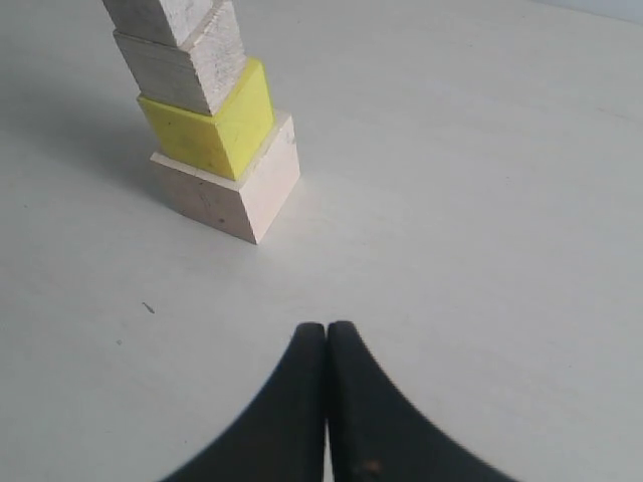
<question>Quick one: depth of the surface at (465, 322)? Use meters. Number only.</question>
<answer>0.370</answer>
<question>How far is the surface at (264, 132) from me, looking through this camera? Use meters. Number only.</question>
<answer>0.362</answer>
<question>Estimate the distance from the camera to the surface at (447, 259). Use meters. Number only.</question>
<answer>0.398</answer>
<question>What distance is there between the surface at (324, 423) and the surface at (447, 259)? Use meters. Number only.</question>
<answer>0.315</answer>
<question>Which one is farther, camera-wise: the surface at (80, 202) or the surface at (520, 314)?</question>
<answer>surface at (80, 202)</answer>
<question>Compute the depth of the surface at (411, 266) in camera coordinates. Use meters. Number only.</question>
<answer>0.397</answer>
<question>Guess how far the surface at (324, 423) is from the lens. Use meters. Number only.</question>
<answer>0.100</answer>
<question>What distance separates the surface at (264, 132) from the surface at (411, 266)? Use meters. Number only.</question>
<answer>0.156</answer>
